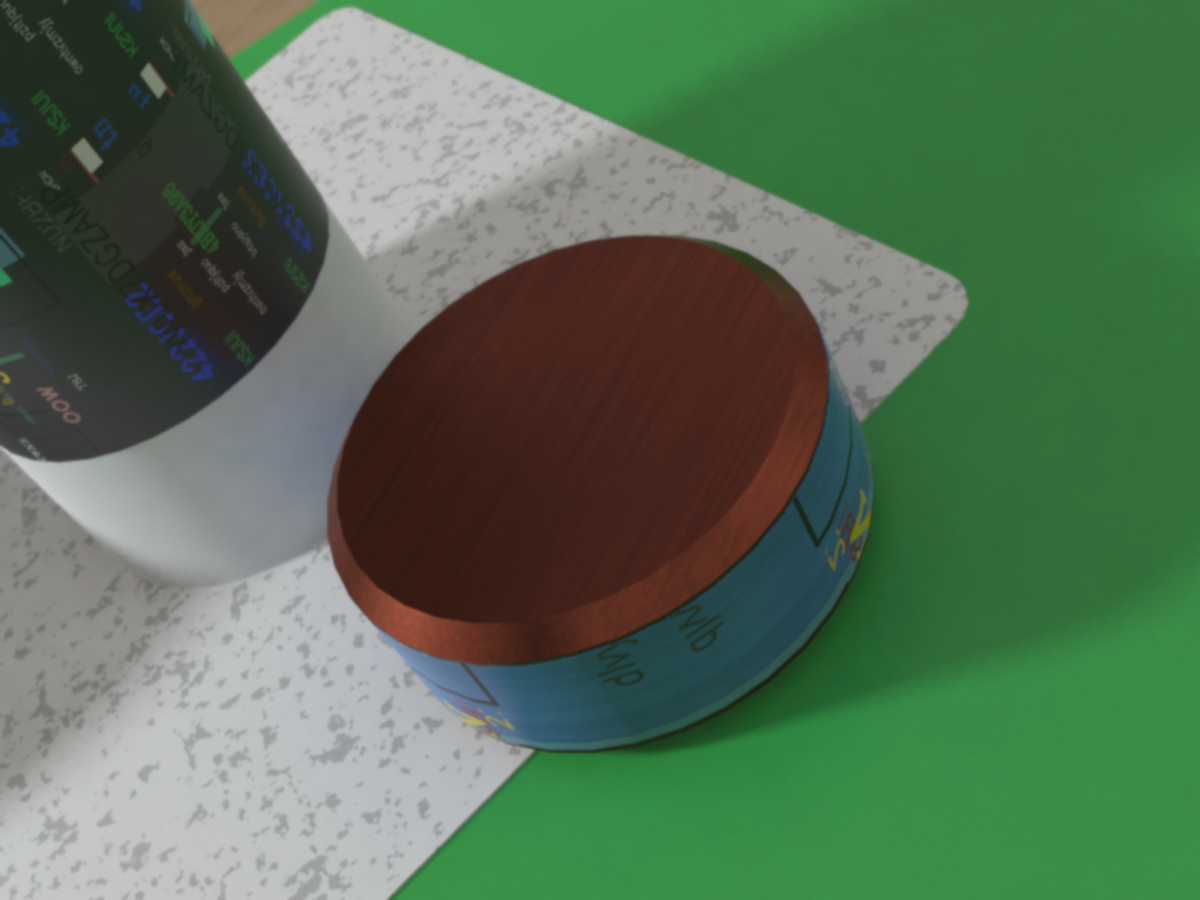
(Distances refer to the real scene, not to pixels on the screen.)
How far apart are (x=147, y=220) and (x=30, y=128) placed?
0.080 ft

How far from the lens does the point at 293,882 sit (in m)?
0.265

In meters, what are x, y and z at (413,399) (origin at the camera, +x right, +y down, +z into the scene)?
(-0.031, -0.008, 0.273)

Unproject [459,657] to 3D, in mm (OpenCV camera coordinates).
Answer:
(-20, 30, 239)

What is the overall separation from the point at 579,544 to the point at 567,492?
1.1 centimetres

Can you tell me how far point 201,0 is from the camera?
1989mm

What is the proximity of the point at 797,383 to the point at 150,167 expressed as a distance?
10.7 cm

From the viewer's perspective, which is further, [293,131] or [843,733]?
[293,131]

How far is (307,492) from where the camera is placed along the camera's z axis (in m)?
0.305

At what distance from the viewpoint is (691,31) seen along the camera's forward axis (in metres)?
0.371

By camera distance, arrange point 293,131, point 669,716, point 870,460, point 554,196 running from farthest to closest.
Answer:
1. point 293,131
2. point 554,196
3. point 870,460
4. point 669,716

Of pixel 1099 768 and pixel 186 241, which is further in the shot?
pixel 186 241

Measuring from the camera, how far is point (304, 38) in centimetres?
43.5

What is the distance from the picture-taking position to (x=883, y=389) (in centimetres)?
28.2

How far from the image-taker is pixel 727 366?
0.820 ft

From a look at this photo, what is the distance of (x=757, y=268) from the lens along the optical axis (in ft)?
0.862

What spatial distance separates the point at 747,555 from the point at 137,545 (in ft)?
0.433
